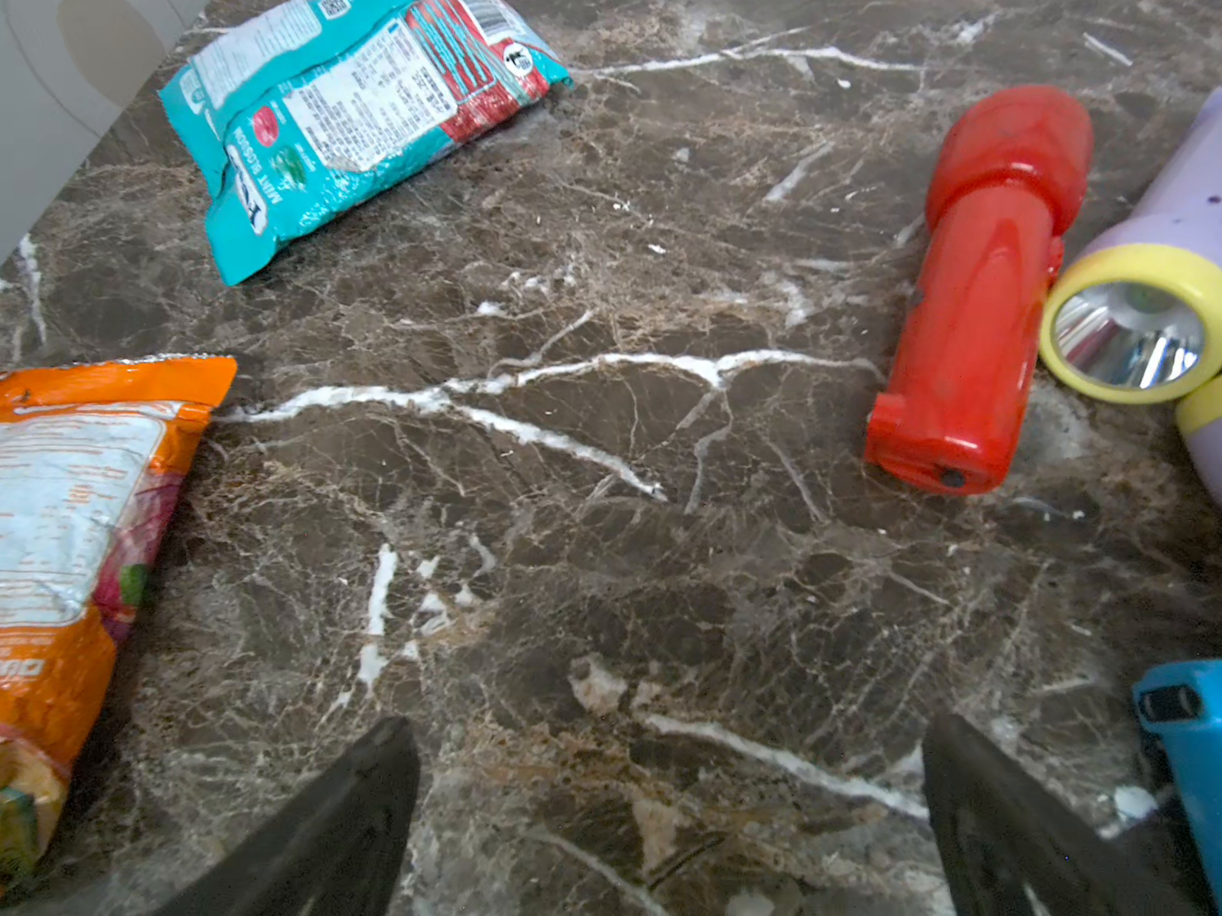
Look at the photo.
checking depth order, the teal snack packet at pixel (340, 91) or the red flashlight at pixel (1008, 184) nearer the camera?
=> The red flashlight
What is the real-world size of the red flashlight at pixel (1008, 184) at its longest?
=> 125 millimeters
